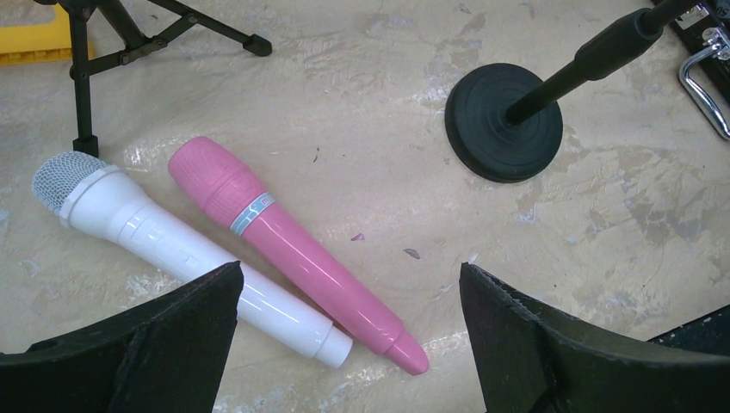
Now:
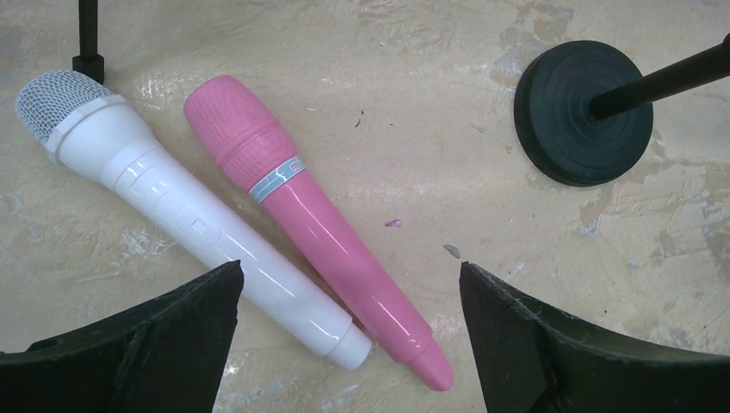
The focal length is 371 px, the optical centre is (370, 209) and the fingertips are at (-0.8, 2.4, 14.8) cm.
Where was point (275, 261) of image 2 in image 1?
[259, 283]
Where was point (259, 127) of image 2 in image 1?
[231, 173]
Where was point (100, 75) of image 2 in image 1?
[95, 151]
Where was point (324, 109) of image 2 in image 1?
[286, 151]
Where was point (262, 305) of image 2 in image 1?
[255, 322]
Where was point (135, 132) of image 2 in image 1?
[130, 192]
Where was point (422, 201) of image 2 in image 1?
[379, 215]
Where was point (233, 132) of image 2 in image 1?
[211, 181]
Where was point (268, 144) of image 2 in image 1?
[240, 186]
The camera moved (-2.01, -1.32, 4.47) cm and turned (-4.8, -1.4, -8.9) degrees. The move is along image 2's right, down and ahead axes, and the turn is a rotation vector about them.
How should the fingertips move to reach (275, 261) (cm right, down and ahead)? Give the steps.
In image 1: (259, 283)
Lens distortion: small
Corrected for the turn = (259, 283) rotated by (4.8, 1.4, 8.9) degrees = (262, 234)
Disparity in y = 234 − 261 = -27 px
Pixels from centre = 234 − 209 = 25 px
Depth = (focal length × move down − pixels from centre × move ahead) / disparity = (371 × (-1.32) − 25 × 4.47) / (-27) = (-489.72 − 111.75) / (-27) = -601.47 / (-27) = 22.3 cm
Right of the camera = (x − centre x) × depth / focal length = (275 − 370) × 22.3 / 371 = -5.7 cm
Down from the camera = (y − centre y) × depth / focal length = (261 − 209) × 22.3 / 371 = 3.1 cm
From the fingertips = (right, down, depth) − fingertips = (-5.7, 3.1, 22.3) − (-0.8, 2.4, 14.8) = (-4.9, 0.7, 7.5) cm
Between the fingers? no
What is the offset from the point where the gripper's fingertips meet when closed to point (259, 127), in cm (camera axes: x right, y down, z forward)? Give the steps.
In image 1: (231, 173)
Lens distortion: small
Corrected for the turn = (231, 173) rotated by (4.8, 1.4, 8.9) degrees = (249, 121)
Disparity in x = 249 − 259 = -10 px
Pixels from centre = 249 − 370 = -121 px
Depth = (focal length × move right − pixels from centre × move ahead) / disparity = (371 × (-2.01) − (-121) × 4.47) / (-10) = (-745.71 − (-540.87)) / (-10) = -204.84 / (-10) = 20.5 cm
Right of the camera = (x − centre x) × depth / focal length = (259 − 370) × 20.5 / 371 = -6.1 cm
Down from the camera = (y − centre y) × depth / focal length = (127 − 209) × 20.5 / 371 = -4.5 cm
From the fingertips = (right, down, depth) − fingertips = (-6.1, -4.5, 20.5) − (-0.8, 2.4, 14.8) = (-5.3, -6.9, 5.7) cm
Between the fingers? no
